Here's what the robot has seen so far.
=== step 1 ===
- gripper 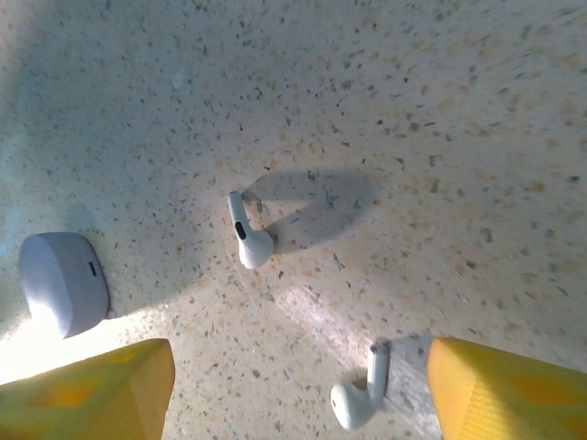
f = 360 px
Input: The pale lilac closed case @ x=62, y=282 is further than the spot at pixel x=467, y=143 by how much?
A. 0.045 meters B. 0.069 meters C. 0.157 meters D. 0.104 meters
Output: B
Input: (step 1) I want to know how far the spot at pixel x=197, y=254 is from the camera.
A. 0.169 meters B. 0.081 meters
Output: A
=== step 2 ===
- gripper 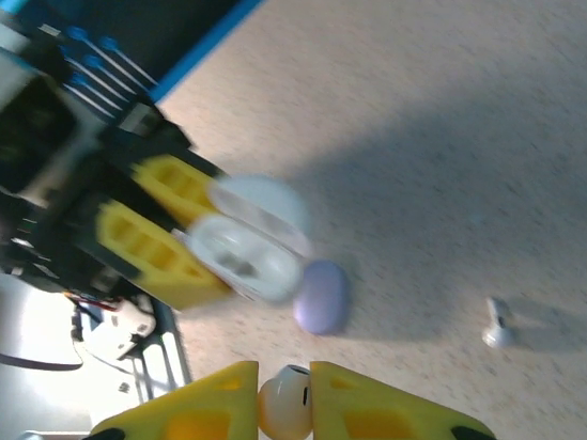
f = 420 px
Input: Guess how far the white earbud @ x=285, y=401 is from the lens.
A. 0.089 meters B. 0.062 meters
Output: A
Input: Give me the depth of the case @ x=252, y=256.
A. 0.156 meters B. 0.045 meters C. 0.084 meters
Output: A
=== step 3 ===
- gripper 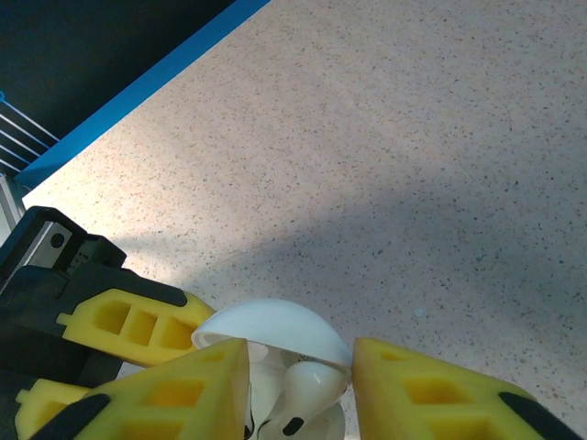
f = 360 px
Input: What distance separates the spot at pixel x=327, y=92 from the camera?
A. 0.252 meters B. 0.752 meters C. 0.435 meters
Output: C
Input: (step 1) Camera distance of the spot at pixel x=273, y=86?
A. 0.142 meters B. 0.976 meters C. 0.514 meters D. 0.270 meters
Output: A
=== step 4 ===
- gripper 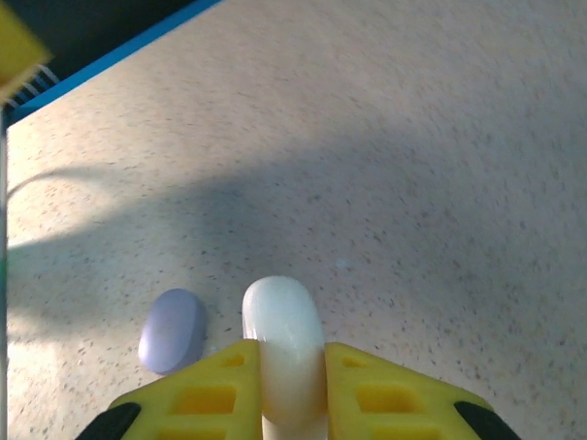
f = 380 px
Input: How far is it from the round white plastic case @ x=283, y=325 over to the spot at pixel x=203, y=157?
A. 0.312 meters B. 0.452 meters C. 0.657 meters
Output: A
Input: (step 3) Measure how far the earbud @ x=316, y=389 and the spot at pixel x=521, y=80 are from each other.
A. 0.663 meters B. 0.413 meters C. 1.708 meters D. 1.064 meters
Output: B
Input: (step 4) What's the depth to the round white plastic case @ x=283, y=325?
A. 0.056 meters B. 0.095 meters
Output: B
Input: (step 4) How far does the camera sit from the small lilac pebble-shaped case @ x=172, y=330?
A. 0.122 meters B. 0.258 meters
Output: B
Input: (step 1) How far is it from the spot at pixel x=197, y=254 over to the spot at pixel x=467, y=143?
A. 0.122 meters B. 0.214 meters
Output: A
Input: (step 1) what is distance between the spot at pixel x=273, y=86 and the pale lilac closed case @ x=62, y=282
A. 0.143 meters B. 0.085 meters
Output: A
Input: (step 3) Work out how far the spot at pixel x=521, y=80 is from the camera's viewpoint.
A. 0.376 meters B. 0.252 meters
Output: A
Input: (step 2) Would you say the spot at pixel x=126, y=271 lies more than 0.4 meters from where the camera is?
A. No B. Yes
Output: A
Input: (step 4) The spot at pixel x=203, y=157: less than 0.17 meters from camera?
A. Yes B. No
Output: B
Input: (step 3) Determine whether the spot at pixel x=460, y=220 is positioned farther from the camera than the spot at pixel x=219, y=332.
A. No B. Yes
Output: B
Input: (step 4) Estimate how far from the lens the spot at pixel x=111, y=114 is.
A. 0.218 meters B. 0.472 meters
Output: B
